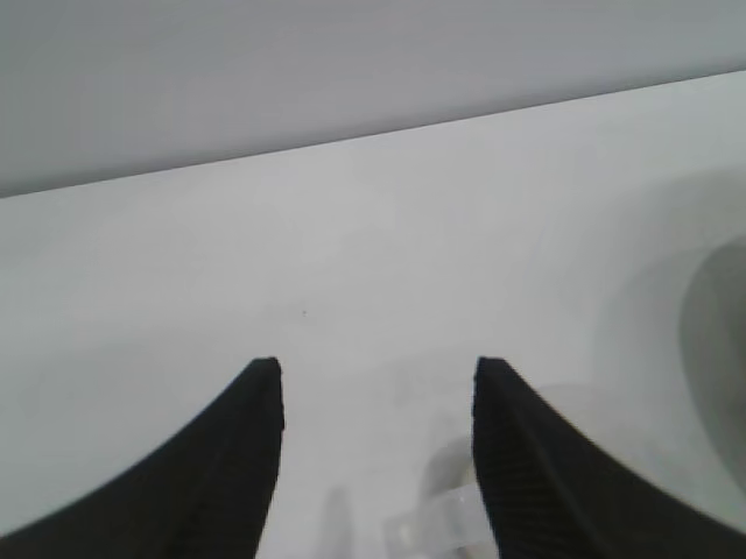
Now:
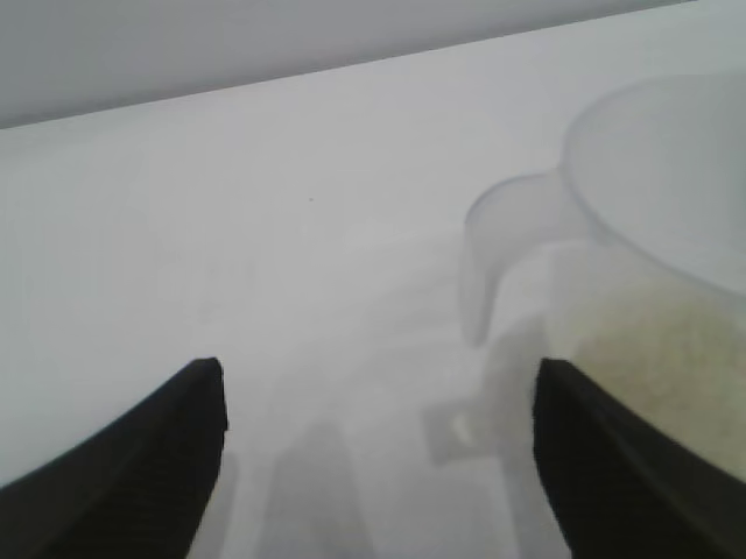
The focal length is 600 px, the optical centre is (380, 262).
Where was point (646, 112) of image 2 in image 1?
[545, 260]
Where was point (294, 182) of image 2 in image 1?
[279, 311]
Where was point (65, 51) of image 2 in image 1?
[62, 151]
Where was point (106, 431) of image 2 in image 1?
on the gripper
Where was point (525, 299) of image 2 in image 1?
[447, 434]
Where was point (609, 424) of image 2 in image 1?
on the gripper
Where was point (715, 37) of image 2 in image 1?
[604, 181]
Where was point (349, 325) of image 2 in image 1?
[327, 456]
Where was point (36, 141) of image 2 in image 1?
[42, 240]
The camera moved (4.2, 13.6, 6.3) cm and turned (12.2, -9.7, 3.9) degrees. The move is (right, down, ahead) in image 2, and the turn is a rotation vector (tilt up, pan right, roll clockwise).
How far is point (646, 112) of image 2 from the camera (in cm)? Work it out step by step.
In image 1: (545, 260)
Lens distortion: small
Without the rotation = (545, 260) rotated by (-12.2, 9.7, -3.9) degrees = (670, 378)
Parallax in y = 378 - 112 = 266 px
Pixels from centre = 378 - 262 = 116 px
Depth = (focal length * move down - pixels from centre * move ahead) / parallax = (600 * 13.6 - 116 * 6.3) / 266 = (8160 - 730.8) / 266 = 7429.2 / 266 = 27.9 cm
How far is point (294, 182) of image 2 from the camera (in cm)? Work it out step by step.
In image 1: (279, 311)
Lens distortion: small
Without the rotation = (279, 311) rotated by (-12.2, 9.7, -3.9) degrees = (388, 446)
Parallax in y = 446 - 182 = 264 px
Pixels from centre = 446 - 262 = 184 px
Depth = (focal length * move down - pixels from centre * move ahead) / parallax = (600 * 13.6 - 184 * 6.3) / 264 = (8160 - 1159.2) / 264 = 7000.8 / 264 = 26.5 cm
